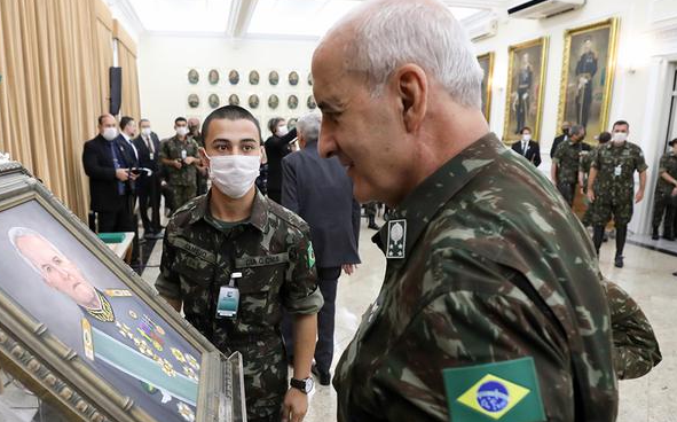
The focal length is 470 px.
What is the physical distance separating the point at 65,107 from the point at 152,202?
2405 mm

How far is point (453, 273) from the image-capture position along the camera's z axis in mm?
539

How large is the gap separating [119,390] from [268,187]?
4586 mm

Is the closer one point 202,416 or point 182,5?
point 202,416

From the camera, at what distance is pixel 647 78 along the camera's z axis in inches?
266

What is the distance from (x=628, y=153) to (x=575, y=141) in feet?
5.15

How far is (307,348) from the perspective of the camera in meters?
1.53

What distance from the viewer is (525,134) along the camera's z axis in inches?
332

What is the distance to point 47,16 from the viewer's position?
4.29 meters

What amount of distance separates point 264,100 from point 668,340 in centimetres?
1141

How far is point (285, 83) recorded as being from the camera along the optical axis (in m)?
13.3

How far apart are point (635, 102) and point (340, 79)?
25.8 feet

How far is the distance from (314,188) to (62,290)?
2.20 m

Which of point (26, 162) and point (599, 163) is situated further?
point (599, 163)

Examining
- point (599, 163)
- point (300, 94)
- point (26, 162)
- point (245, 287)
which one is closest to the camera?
point (245, 287)

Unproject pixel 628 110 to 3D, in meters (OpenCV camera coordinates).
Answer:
(4.38, -1.51, 7.12)

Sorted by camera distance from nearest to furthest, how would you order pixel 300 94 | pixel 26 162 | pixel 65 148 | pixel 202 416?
pixel 202 416
pixel 26 162
pixel 65 148
pixel 300 94

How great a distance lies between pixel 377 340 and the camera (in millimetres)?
626

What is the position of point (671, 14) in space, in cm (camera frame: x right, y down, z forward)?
(445, -262, 629)

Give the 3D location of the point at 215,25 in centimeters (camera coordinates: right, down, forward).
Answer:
(-318, -479, 1210)

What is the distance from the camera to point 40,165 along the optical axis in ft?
12.8

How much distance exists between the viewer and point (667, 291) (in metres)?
4.61

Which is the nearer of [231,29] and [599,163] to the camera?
[599,163]
